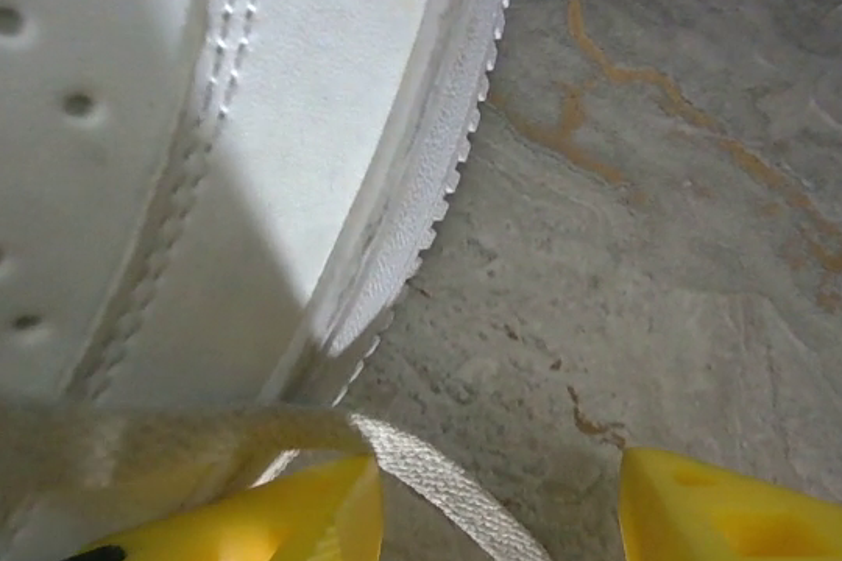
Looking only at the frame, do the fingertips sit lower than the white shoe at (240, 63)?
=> yes
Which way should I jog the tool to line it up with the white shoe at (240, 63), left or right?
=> left
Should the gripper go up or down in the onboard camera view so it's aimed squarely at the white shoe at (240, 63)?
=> up
